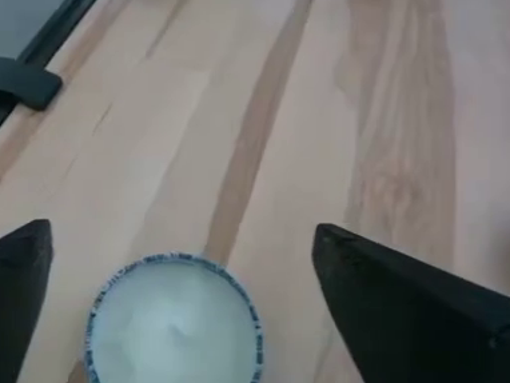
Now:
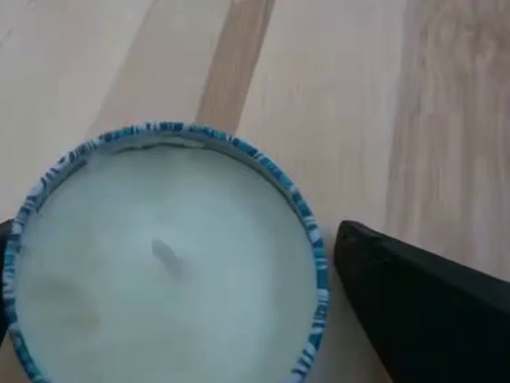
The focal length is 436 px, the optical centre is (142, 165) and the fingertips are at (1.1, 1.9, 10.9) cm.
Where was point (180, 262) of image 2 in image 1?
[185, 338]
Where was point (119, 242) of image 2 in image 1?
[150, 322]
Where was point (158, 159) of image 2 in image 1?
[176, 271]
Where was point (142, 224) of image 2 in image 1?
[164, 313]
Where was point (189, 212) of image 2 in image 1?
[192, 308]
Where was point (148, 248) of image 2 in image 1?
[167, 329]
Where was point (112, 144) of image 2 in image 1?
[150, 263]
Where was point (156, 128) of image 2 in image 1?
[176, 257]
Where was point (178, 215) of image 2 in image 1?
[185, 309]
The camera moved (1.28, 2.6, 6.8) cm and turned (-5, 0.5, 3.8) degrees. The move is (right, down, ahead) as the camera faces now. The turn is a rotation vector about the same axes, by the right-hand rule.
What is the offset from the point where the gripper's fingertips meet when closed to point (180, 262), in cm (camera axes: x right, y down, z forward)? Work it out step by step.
In image 1: (185, 338)
Lens distortion: small
Corrected for the turn = (185, 338) rotated by (5, -0.5, -3.8) degrees = (190, 292)
Parallax in y = 292 - 262 = 30 px
Pixels from centre = 292 - 165 = 127 px
Depth = (focal length * move down - pixels from centre * move ahead) / parallax = (436 * 2.6 - 127 * 6.8) / 30 = (1133.6 - 863.6) / 30 = 270 / 30 = 9.0 cm
Right of the camera = (x - centre x) * depth / focal length = (180 - 142) * 9.0 / 436 = 0.8 cm
Down from the camera = (y - centre y) * depth / focal length = (262 - 165) * 9.0 / 436 = 2.0 cm
From the fingertips = (right, down, depth) - fingertips = (0.8, 2.0, 9.0) - (1.1, 1.9, 10.9) = (-0.3, 0.1, -1.9) cm
If I closed now, would that point be between the fingertips? yes
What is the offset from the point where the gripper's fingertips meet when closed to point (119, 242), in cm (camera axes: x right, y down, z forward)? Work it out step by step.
In image 1: (150, 322)
Lens distortion: small
Corrected for the turn = (150, 322) rotated by (5, -0.5, -3.8) degrees = (155, 280)
Parallax in y = 280 - 242 = 38 px
Pixels from centre = 280 - 165 = 115 px
Depth = (focal length * move down - pixels from centre * move ahead) / parallax = (436 * 2.6 - 115 * 6.8) / 38 = (1133.6 - 782) / 38 = 351.6 / 38 = 9.3 cm
Right of the camera = (x - centre x) * depth / focal length = (119 - 142) * 9.3 / 436 = -0.5 cm
Down from the camera = (y - centre y) * depth / focal length = (242 - 165) * 9.3 / 436 = 1.6 cm
From the fingertips = (right, down, depth) - fingertips = (-0.5, 1.6, 9.3) - (1.1, 1.9, 10.9) = (-1.6, -0.3, -1.6) cm
If I closed now, would that point be between the fingertips? yes
